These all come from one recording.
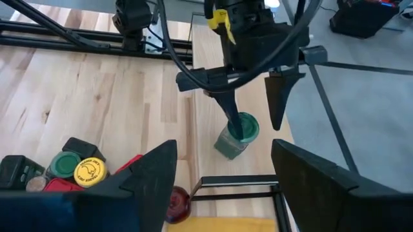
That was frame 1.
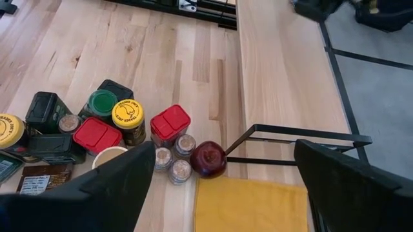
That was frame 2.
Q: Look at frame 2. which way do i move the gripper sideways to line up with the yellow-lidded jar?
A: left
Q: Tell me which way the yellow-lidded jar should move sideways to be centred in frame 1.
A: right
